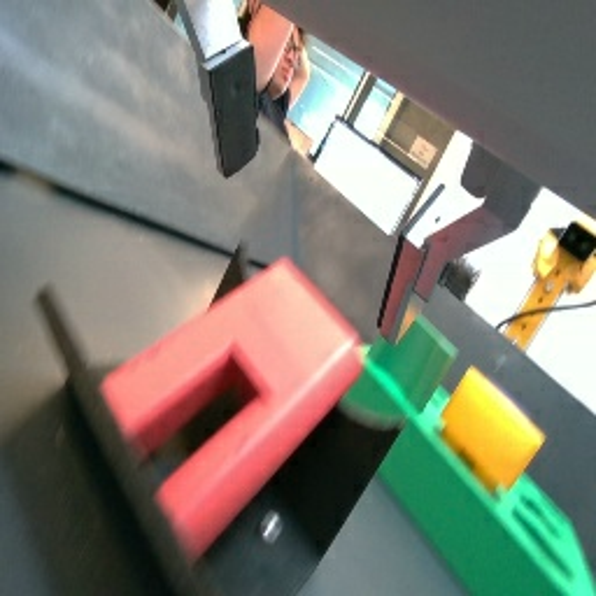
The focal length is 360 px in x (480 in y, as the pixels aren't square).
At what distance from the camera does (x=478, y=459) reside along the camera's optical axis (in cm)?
28.3

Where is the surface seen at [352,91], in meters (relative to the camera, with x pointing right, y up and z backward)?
(0.510, 1.280, -2.995)

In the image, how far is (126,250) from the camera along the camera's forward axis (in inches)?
11.98

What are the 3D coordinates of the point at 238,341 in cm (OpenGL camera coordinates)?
(-2.3, -1.5, -16.3)

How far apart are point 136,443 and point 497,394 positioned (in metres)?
0.268

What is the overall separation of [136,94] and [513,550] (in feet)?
1.479

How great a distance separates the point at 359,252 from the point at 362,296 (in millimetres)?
62

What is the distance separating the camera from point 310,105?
10.292 feet

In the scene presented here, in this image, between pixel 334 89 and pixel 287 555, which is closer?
pixel 287 555

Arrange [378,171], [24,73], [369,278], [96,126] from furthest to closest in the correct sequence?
[378,171]
[369,278]
[96,126]
[24,73]

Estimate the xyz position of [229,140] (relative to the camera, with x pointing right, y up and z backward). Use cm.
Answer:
(-2.6, 5.0, -15.2)

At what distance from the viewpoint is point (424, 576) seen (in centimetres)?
24.6

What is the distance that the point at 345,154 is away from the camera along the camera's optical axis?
1882 millimetres

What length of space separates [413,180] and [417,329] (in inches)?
60.32

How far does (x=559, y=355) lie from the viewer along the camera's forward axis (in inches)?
74.88

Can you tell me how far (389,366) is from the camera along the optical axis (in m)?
0.345

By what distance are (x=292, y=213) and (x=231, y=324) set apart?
524 mm

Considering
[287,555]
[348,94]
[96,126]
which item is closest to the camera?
[287,555]

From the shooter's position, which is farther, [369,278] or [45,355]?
[369,278]

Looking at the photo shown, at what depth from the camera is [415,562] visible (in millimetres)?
250

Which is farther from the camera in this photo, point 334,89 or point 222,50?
point 334,89

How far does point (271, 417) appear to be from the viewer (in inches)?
5.71
